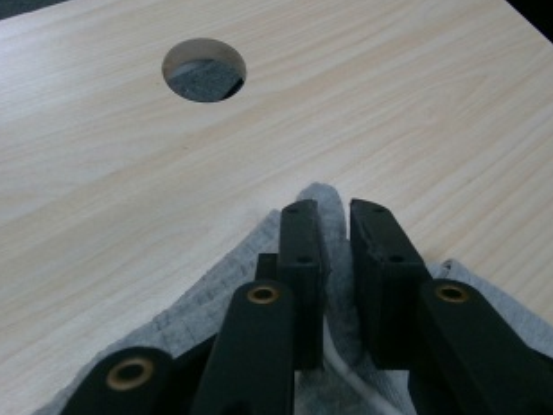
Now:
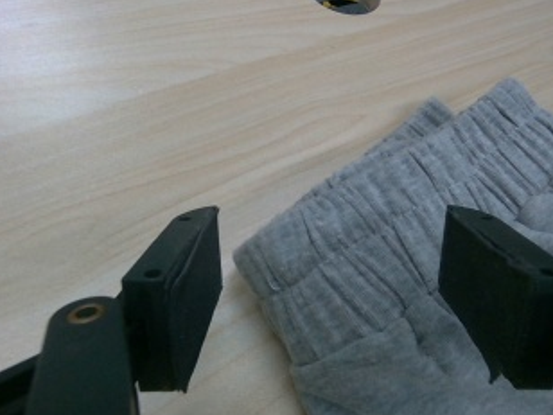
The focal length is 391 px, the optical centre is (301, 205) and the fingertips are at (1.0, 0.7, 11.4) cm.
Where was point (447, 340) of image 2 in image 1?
out of view
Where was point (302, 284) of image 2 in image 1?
out of view
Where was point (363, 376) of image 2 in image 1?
out of view
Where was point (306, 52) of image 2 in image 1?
[155, 159]
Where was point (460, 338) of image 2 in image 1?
out of view
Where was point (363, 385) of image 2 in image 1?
out of view
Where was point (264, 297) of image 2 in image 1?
out of view
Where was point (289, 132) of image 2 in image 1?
[128, 259]
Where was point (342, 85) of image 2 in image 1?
[190, 193]
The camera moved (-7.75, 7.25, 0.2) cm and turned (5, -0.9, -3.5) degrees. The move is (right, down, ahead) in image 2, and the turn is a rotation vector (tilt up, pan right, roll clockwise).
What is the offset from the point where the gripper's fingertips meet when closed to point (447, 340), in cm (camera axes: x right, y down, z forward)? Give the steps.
In image 1: out of view, so can't triangulate
Estimated depth ≈ 12.8 cm
Right of the camera = (x - centre x) × depth / focal length = (447 - 301) × 12.8 / 391 = 4.8 cm
Down from the camera = (y - centre y) × depth / focal length = (340 - 205) × 12.8 / 391 = 4.4 cm
From the fingertips = (right, down, depth) - fingertips = (4.8, 4.4, 12.8) - (1.0, 0.7, 11.4) = (3.8, 3.7, 1.4) cm
Is that point where the fingertips would close? no
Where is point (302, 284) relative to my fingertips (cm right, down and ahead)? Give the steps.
In image 1: out of view, so can't triangulate
Estimated depth ≈ 12.3 cm
Right of the camera = (x - centre x) × depth / focal length = (302 - 301) × 12.3 / 391 = 0.0 cm
Down from the camera = (y - centre y) × depth / focal length = (284 - 205) × 12.3 / 391 = 2.5 cm
From the fingertips = (right, down, depth) - fingertips = (0.0, 2.5, 12.3) - (1.0, 0.7, 11.4) = (-1.0, 1.8, 0.9) cm
Is that point where the fingertips would close? no
